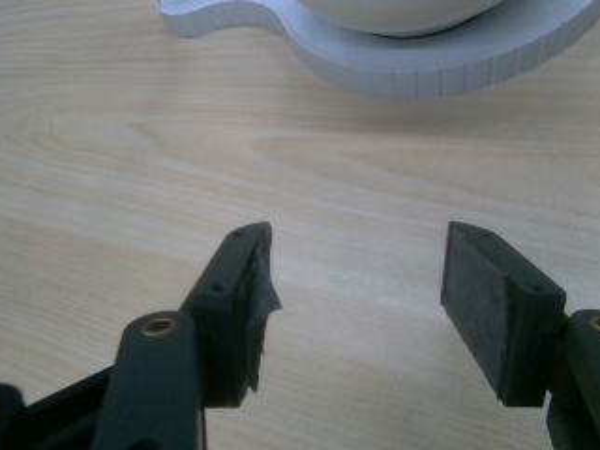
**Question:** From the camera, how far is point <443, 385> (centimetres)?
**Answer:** 12.6 cm.

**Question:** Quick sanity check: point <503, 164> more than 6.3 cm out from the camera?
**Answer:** Yes.

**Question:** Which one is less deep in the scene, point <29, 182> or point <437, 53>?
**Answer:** Point <437, 53>.

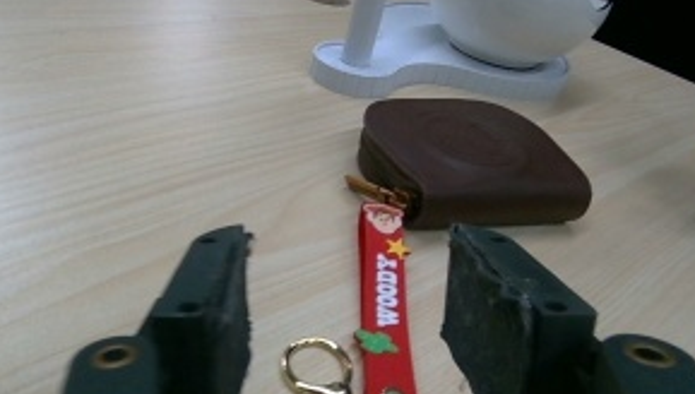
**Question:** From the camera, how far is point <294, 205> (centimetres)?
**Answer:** 24.0 cm.

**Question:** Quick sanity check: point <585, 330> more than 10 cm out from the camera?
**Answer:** No.

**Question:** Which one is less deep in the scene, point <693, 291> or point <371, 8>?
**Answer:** Point <693, 291>.

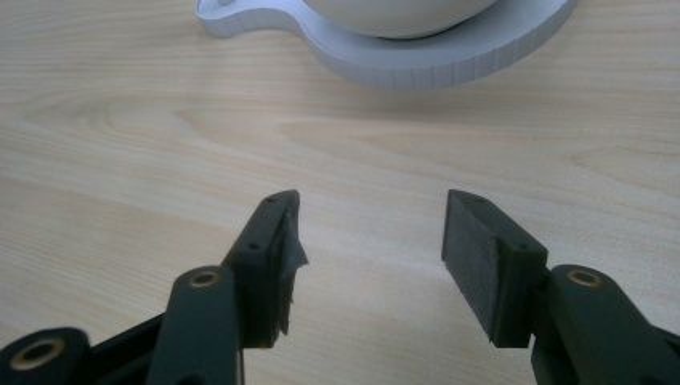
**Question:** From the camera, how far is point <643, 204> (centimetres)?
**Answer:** 13.2 cm.

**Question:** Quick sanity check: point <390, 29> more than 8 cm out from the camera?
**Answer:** Yes.

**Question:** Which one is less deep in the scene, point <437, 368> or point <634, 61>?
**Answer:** Point <437, 368>.

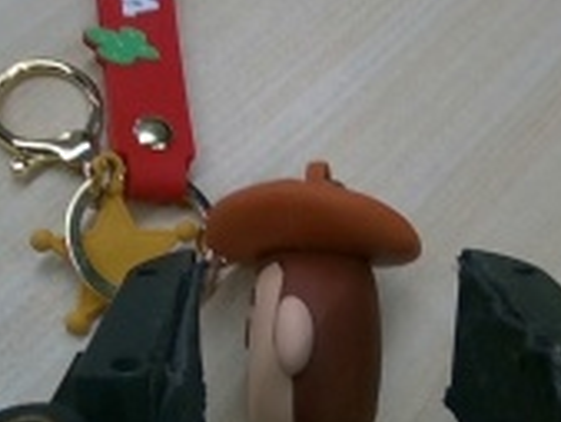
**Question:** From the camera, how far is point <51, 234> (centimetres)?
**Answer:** 13.2 cm.

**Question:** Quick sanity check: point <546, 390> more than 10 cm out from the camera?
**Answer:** No.

